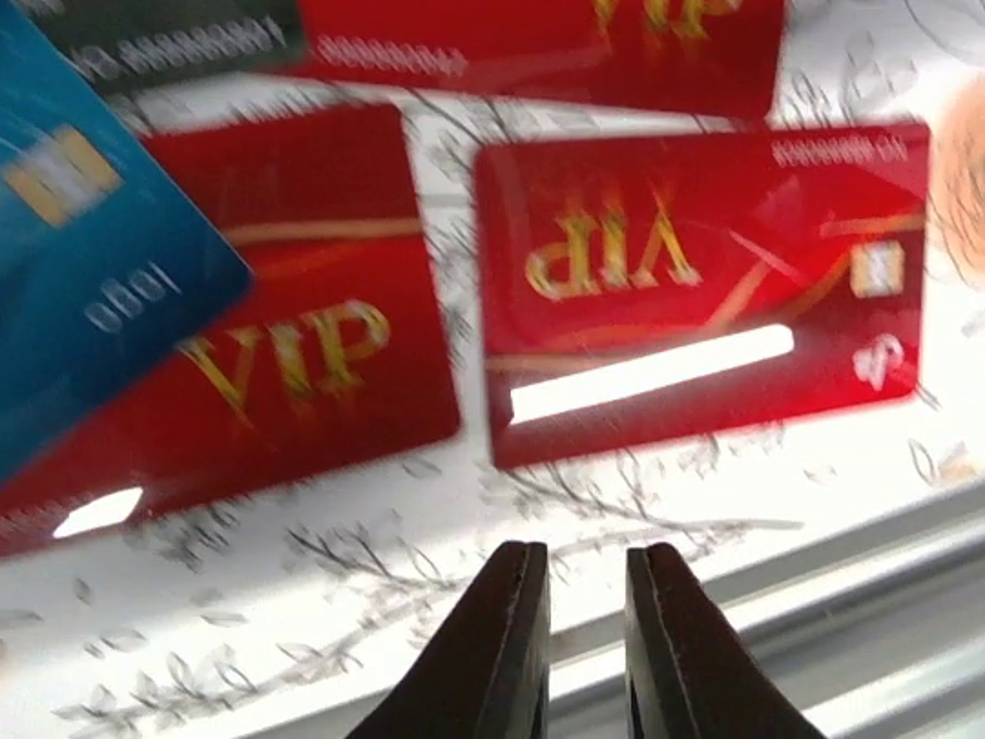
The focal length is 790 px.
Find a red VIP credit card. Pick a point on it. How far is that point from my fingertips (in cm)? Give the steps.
Where the fingertips would meet: at (591, 584), depth ≈ 9.5 cm
Red VIP credit card: at (705, 260), depth ≈ 13.4 cm
Forward = object depth − fingertip depth = 13.4 − 9.5 = 3.9 cm
Right of the fingertips ≈ 2.0 cm
Down from the fingertips ≈ -4.1 cm
Total distance = √(forward² + right² + down²) = √(3.9² + 2.0² + (-4.1)²) = 6.0 cm
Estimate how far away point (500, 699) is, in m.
0.07
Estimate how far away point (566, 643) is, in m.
0.14
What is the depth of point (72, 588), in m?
0.11
